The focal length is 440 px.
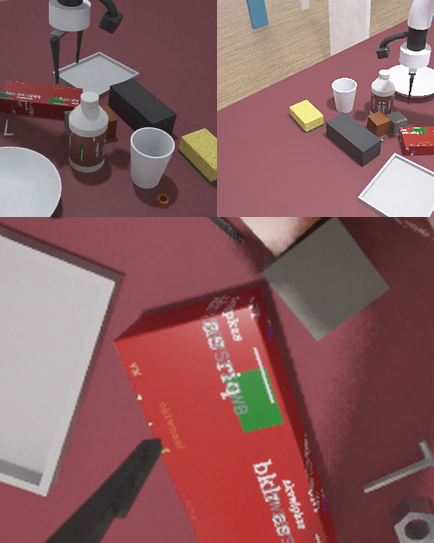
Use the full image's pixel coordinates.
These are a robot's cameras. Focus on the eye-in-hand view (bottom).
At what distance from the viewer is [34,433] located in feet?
0.997

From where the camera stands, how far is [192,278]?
24.5 centimetres

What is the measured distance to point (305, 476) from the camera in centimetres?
24.5

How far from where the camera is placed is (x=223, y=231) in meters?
0.230

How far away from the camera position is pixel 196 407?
0.779 feet
